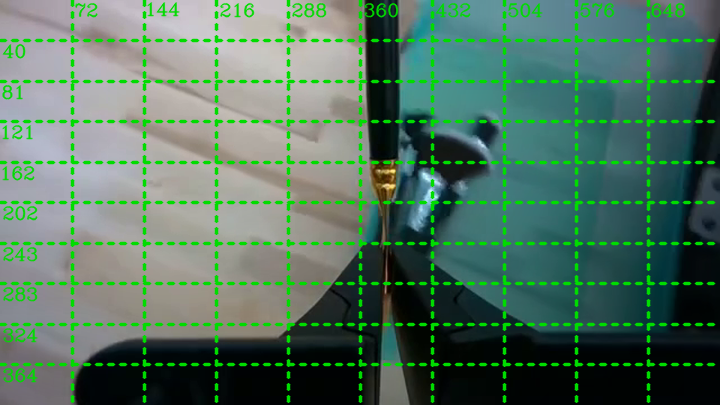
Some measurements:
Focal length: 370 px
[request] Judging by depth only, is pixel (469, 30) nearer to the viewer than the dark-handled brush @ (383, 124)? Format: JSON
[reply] {"answer": false}
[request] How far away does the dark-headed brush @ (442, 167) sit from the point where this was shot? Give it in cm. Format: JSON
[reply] {"answer_cm": 28.8}
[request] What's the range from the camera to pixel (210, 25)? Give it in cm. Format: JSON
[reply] {"answer_cm": 30.7}
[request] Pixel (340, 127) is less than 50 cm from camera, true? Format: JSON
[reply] {"answer": true}
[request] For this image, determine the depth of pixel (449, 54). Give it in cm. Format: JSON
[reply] {"answer_cm": 30.3}
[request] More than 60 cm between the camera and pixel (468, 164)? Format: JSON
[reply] {"answer": false}
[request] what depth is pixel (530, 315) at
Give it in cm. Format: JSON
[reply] {"answer_cm": 27.6}
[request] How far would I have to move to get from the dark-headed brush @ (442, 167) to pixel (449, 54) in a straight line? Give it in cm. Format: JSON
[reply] {"answer_cm": 9.7}
